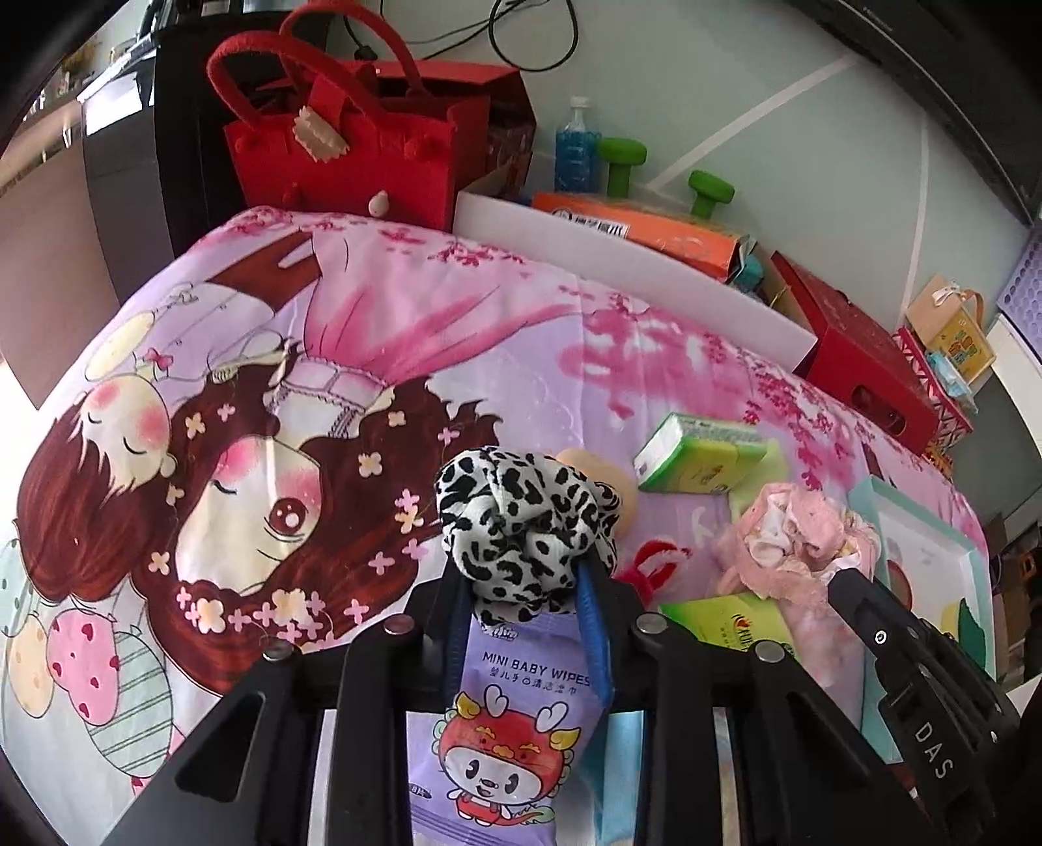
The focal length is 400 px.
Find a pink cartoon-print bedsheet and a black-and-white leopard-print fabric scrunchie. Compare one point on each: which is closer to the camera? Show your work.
Pink cartoon-print bedsheet: at (226, 483), depth ≈ 15.8 cm
Black-and-white leopard-print fabric scrunchie: at (519, 518), depth ≈ 10.3 cm
Comparison: 10.3 < 15.8
Answer: black-and-white leopard-print fabric scrunchie
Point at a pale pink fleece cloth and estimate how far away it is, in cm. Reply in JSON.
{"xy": [794, 539], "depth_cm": 14.4}
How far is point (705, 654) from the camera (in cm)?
6.3
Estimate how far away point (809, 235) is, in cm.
48.3
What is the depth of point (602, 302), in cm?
31.8
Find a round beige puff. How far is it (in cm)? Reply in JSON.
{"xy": [617, 474], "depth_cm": 19.7}
